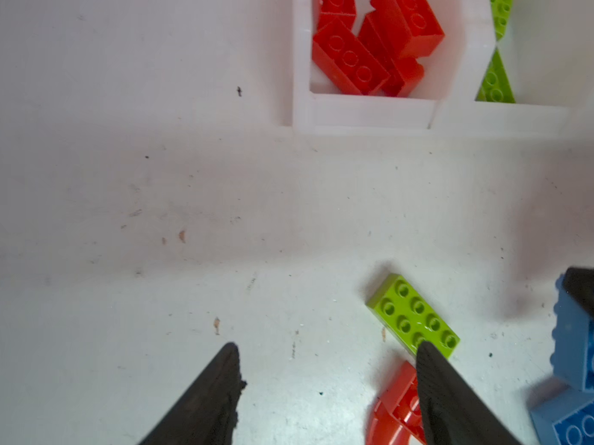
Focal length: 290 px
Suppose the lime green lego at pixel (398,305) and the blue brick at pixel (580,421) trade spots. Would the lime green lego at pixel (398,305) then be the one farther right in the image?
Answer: Yes.
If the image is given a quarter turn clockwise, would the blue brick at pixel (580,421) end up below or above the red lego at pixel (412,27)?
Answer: Below.
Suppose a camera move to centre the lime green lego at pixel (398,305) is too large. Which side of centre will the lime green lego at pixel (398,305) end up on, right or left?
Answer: Left.
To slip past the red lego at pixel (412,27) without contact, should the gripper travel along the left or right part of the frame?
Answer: Left.
